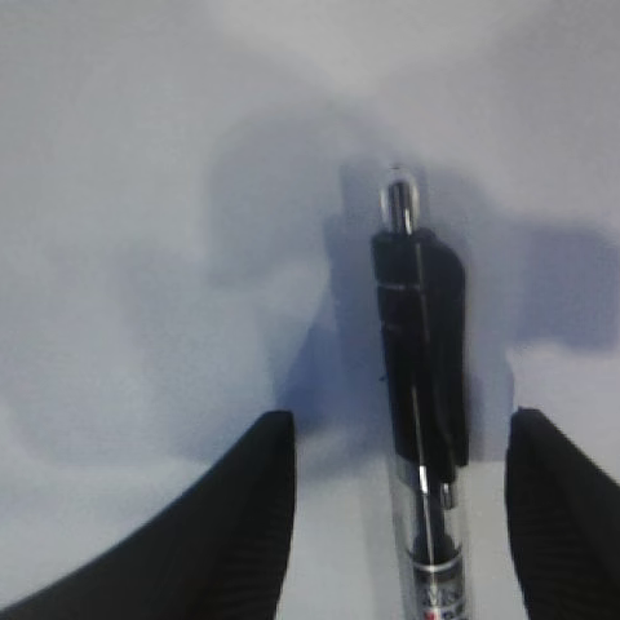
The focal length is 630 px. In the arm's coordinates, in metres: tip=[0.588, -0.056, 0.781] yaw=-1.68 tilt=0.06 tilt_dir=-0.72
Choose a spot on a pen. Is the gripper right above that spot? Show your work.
Pen: pixel (419, 274)
Where the gripper would land: (401, 455)
Gap right in the picture ~ 0.002 m
Gap up in the picture ~ 0.035 m
Picture right, in the arm's axes = (cos(yaw), sin(yaw)) = (cos(-1.68), sin(-1.68)) = (-0.109, -0.994)
Picture up, in the arm's axes = (-sin(yaw), cos(yaw)) = (0.994, -0.109)
Move = gap right * picture right + gap up * picture up = 0.002 * (-0.109, -0.994) + 0.035 * (0.994, -0.109) = (0.035, -0.006) m
Goal = tip + move = (0.588, -0.056) + (0.035, -0.006) = (0.623, -0.062) m
Length of the move = sqrt(0.035**2 + (-0.006)**2) = 0.036 m
Lined up (within 0.02 m)? 0.036 >= 0.02, so no
